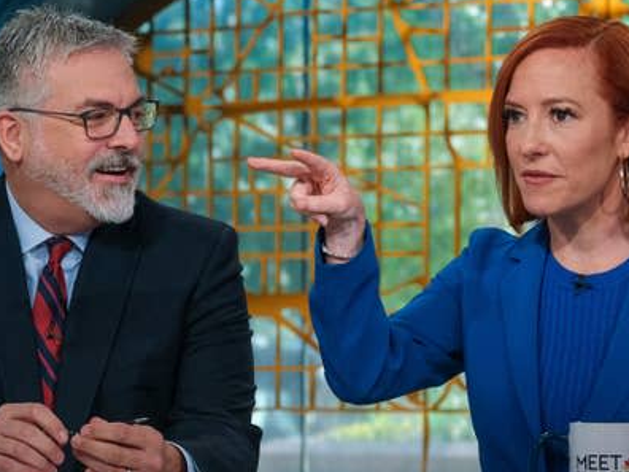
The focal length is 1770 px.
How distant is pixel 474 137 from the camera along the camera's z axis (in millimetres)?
5267

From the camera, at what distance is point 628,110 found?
2499 mm

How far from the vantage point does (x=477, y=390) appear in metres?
2.46

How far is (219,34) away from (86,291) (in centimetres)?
304

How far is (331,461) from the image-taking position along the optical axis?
535 centimetres

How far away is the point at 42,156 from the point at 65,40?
190mm

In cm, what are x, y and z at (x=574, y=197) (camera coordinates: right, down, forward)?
(36, -5, 243)

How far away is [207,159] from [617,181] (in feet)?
10.1

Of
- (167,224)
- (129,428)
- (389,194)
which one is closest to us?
(129,428)

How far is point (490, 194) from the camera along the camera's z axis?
5236 mm

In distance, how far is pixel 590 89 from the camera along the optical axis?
246 centimetres

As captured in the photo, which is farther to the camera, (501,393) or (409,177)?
(409,177)

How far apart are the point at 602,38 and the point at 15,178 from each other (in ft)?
3.08

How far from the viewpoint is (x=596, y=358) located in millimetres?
2408

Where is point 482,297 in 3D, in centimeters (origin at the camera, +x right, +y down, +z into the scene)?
(24, 9, 251)

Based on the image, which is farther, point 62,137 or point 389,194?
point 389,194

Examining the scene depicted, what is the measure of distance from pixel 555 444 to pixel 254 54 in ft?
11.0

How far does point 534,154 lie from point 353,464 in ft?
9.73

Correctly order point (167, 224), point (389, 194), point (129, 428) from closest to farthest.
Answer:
point (129, 428)
point (167, 224)
point (389, 194)

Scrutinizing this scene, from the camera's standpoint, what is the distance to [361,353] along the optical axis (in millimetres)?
2452

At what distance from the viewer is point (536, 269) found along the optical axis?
2481 millimetres

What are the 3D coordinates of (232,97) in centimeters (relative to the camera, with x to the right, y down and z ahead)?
(-25, -43, 549)
